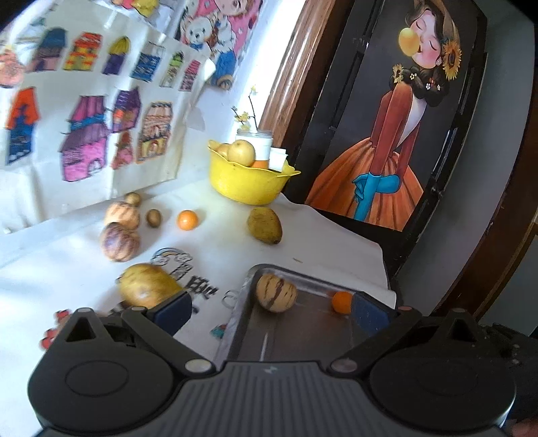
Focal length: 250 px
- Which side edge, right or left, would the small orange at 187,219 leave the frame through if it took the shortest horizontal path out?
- left
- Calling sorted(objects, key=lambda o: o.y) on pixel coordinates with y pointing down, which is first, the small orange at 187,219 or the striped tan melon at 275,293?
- the small orange
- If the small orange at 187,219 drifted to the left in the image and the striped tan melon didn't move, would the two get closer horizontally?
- no
